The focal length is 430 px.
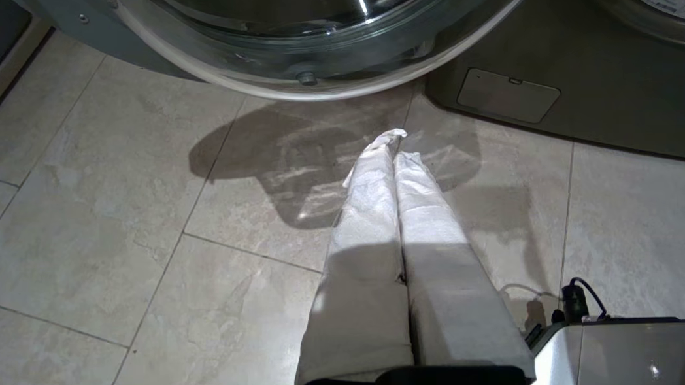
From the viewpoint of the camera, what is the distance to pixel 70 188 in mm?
837

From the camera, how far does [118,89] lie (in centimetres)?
91.6

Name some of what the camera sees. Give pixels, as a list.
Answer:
- black cable (578, 299)

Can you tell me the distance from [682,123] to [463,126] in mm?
379

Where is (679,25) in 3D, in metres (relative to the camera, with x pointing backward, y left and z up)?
(-0.575, -0.474, 0.234)

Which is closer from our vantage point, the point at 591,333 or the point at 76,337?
the point at 591,333

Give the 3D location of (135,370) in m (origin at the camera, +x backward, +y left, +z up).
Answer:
(-0.713, 0.342, -0.294)

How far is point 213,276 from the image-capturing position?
76.7 centimetres

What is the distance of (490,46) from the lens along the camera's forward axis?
68.4 centimetres

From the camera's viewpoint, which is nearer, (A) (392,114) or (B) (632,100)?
(B) (632,100)

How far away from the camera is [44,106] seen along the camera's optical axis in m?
0.906

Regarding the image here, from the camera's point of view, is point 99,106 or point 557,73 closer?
point 557,73

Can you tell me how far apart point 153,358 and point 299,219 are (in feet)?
1.106

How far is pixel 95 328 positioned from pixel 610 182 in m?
0.987

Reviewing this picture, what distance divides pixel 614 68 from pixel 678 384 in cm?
45.3

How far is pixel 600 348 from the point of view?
1.528ft

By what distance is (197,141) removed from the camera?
0.869 meters

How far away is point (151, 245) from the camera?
0.790 meters
